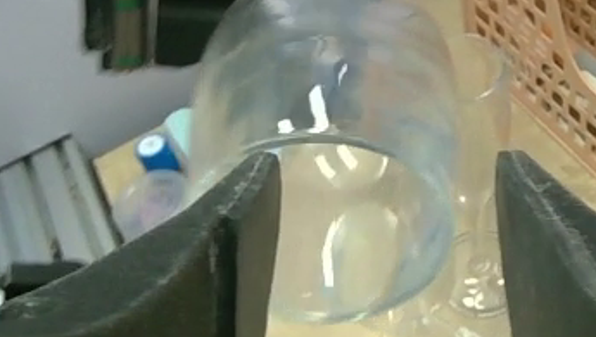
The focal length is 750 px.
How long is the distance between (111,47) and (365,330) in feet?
1.143

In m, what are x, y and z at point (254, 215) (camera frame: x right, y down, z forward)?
(-0.006, 0.007, 0.120)

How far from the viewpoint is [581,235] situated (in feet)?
0.315

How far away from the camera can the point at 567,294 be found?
0.087m

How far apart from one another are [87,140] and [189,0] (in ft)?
1.765

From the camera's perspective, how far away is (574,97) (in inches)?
21.06

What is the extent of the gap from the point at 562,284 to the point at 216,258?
43 millimetres

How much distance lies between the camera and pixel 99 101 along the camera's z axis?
0.728 meters

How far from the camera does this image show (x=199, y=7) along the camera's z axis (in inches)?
9.43

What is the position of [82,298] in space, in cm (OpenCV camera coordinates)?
(-2.2, 1.3, 8.2)

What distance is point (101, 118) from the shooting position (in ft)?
2.433

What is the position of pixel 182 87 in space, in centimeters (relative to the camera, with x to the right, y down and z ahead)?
(-11.2, -8.1, 75.5)

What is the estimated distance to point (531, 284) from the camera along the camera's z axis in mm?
108

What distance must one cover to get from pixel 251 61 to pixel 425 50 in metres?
0.044

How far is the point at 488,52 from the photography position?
1.268ft

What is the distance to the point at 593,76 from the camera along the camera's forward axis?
1.981ft
